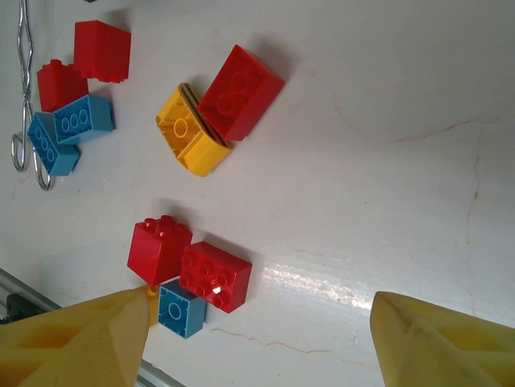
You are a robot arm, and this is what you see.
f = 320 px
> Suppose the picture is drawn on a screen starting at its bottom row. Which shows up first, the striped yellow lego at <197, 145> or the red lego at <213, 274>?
The red lego
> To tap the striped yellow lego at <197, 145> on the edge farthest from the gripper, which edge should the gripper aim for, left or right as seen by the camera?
Left
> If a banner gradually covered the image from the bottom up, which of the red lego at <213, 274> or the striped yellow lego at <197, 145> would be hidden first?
The red lego
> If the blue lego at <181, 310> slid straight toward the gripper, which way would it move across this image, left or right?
Right
